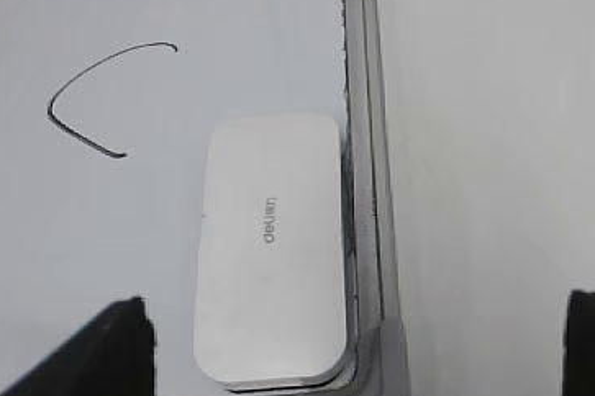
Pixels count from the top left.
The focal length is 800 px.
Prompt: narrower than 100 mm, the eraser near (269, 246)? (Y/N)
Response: Y

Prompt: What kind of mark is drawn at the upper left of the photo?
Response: It is a dark, bent line that opens toward the right, a bit like a letter C.

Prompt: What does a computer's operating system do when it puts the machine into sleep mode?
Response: It puts the computer into a low-power state while keeping your open work ready to resume.

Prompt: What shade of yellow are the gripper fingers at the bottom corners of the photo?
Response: The gripper fingers aren't yellow; they are black.

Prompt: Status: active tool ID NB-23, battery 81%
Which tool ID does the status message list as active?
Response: The active tool ID is NB-23.

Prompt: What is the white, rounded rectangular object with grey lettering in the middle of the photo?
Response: A whiteboard eraser

